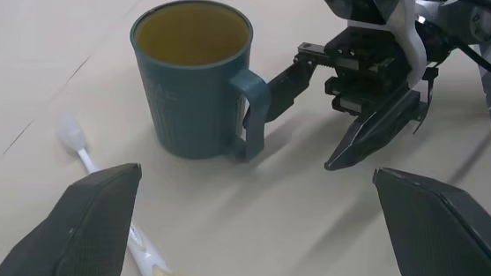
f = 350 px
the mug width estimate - 7.3 cm.
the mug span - 11.5 cm.
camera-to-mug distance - 21.0 cm.
